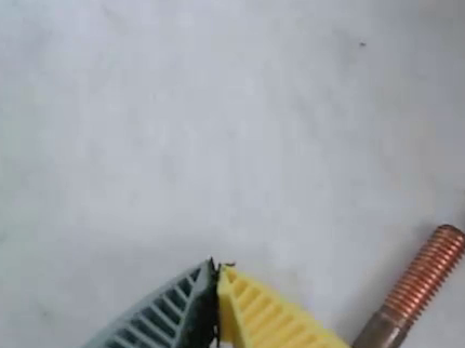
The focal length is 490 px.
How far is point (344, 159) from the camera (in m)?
0.162
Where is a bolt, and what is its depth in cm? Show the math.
Pixel: (412, 293)
Edge pixels: (395, 284), (426, 306)
Apparent size = sqrt((426 - 395)**2 + (306 - 284)**2) = 38 px
True size ~ 1.1 cm
Distance = focal length * true size / apparent size = 490 * 1.1 / 38 = 14.2 cm
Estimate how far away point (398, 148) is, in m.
0.159
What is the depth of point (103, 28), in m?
0.179
